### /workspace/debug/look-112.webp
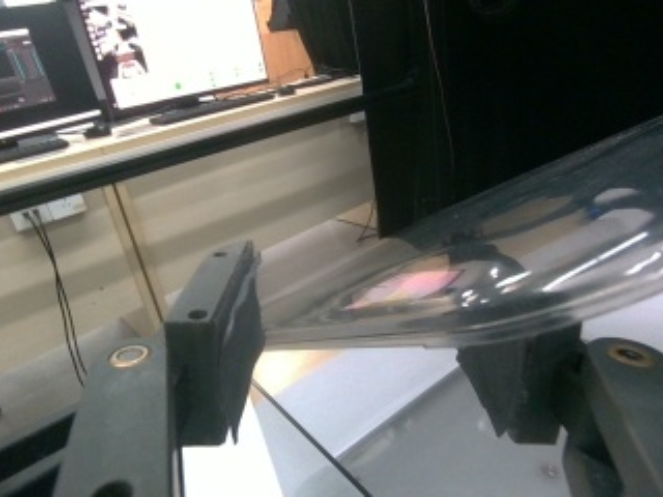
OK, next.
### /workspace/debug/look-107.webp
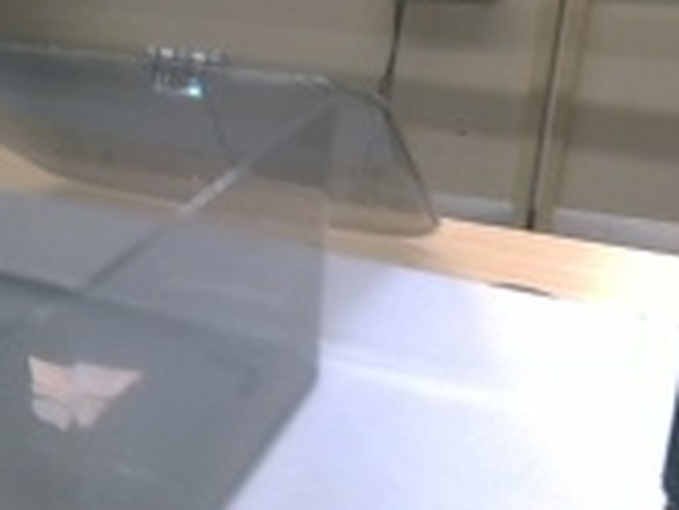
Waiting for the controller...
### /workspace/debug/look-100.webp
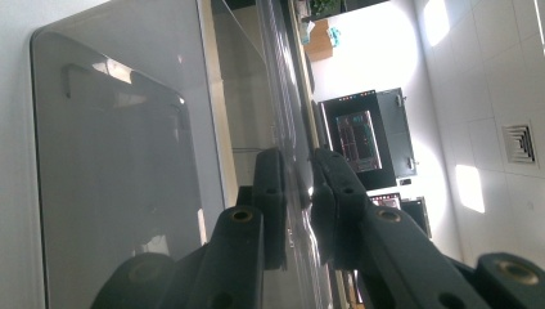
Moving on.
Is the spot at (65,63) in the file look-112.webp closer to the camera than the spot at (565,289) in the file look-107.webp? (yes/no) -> No
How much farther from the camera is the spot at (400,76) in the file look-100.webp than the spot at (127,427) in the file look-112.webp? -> 380.7 cm
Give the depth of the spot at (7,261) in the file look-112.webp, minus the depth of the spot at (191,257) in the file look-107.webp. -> 88.3 cm
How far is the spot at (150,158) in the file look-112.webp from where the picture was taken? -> 91.1 cm
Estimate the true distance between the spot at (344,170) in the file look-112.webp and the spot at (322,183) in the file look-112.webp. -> 11.8 cm
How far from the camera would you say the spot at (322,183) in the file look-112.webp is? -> 168.9 cm
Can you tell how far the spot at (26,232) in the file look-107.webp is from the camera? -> 35.6 cm
